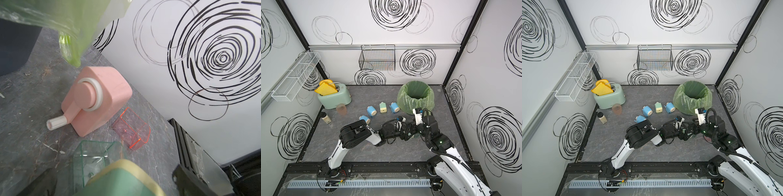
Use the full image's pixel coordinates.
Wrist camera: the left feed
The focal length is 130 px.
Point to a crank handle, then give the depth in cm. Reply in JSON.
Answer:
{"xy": [85, 95], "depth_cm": 13.0}

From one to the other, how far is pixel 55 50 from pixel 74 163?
8.54 inches

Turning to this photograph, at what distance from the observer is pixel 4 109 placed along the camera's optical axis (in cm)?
11.8

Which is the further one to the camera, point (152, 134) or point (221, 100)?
point (221, 100)

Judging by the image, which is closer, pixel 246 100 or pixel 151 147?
pixel 151 147

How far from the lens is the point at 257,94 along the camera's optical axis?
1.476 feet

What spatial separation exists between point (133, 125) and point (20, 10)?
24.7 centimetres

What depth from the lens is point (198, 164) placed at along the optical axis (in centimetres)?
38.7

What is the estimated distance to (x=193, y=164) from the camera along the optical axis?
1.185 feet

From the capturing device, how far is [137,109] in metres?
0.351

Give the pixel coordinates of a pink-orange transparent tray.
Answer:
(133, 127)

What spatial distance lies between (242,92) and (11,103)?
1.914ft

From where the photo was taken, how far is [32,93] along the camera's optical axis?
15.2 centimetres

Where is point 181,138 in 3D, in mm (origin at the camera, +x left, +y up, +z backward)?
(-165, -124, -442)

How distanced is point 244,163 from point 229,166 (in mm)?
46

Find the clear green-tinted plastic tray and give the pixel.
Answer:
(91,159)

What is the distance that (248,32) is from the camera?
1.317 feet

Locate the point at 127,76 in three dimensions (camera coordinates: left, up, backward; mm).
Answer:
(17, 77, -496)

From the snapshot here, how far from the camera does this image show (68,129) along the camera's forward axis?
0.524ft
